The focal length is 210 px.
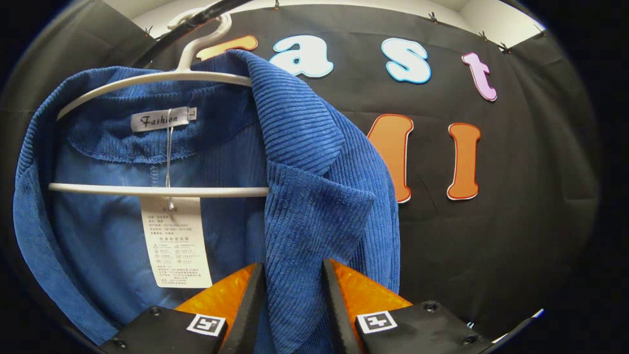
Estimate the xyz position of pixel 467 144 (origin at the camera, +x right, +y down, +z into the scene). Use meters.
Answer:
(0.603, -0.138, 0.646)

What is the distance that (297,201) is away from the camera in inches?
5.46

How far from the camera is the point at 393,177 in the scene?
2.220 ft

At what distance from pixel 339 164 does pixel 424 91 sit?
0.74 m

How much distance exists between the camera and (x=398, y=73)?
0.67 meters

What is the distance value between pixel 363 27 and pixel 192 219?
100.0 cm

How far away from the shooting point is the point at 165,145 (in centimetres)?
13.1

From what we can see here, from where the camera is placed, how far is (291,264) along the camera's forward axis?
0.13 metres

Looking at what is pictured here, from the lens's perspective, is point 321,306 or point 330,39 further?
point 330,39

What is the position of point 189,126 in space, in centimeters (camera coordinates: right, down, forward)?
(-9.8, -4.5, 13.8)

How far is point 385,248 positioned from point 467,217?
73.8 centimetres

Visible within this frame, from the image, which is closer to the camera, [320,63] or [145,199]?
[145,199]

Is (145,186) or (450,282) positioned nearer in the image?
(145,186)

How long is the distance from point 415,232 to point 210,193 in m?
0.74

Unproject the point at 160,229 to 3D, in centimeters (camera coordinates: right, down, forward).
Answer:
(-12.4, 5.0, 13.1)

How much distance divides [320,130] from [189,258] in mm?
161

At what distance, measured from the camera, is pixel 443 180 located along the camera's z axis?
664mm

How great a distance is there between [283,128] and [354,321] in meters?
0.13

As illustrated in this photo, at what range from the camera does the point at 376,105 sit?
0.67 metres

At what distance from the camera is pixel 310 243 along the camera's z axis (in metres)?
0.14

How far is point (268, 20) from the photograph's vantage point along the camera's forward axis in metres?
0.67
